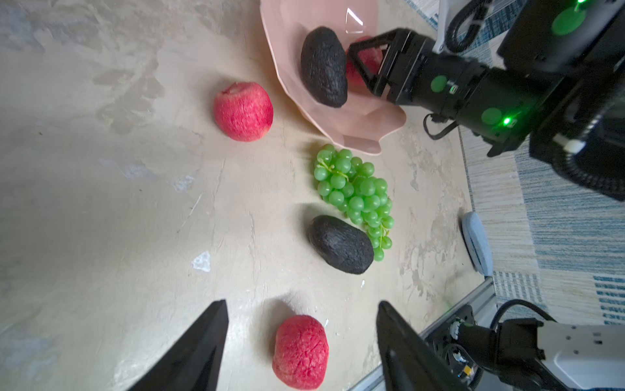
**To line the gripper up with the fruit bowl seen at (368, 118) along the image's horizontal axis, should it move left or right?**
right

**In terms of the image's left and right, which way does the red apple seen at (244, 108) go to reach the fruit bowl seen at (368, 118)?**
right

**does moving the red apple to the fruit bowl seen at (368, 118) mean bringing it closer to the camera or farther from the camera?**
farther

